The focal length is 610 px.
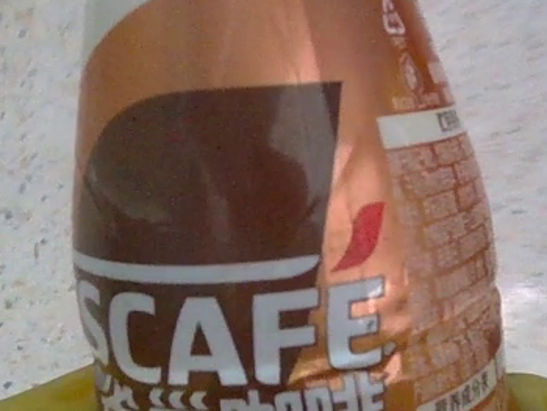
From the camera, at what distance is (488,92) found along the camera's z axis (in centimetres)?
26.2

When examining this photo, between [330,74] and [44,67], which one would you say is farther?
[44,67]

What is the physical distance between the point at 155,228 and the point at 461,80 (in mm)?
227

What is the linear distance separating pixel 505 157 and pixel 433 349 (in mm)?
221

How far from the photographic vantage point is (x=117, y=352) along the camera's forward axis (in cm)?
6.5

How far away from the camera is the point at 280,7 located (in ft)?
0.20

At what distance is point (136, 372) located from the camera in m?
0.06

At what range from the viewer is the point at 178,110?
0.198 ft

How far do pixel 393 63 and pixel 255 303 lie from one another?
2.9 centimetres

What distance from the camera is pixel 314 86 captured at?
60mm

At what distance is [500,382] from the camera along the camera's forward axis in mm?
74

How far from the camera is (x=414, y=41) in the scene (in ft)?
0.22

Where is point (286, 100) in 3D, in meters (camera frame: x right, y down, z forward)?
(0.001, -0.010, 0.059)

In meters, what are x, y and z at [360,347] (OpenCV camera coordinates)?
(0.009, 0.014, 0.060)

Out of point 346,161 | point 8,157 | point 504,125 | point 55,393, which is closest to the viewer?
point 346,161

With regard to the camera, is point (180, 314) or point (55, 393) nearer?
point (180, 314)

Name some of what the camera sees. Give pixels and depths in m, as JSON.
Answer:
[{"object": "brown bottle", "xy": [283, 196], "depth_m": 0.059}]

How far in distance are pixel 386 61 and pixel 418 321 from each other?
0.03 metres
